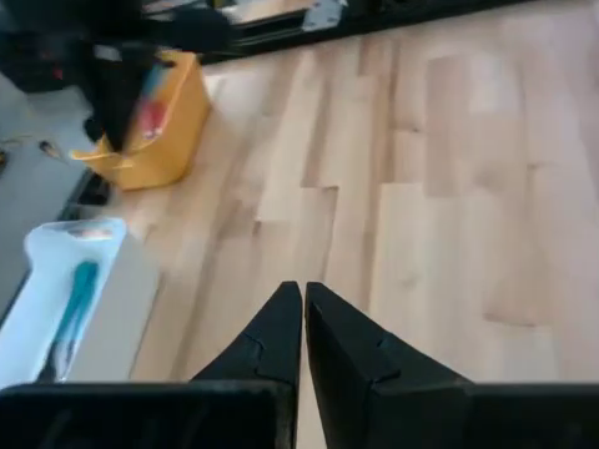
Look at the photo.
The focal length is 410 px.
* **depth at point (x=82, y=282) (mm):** 450
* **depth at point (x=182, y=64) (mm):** 574
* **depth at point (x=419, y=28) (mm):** 563
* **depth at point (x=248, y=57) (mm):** 647
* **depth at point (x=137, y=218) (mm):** 505
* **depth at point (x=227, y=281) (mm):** 412
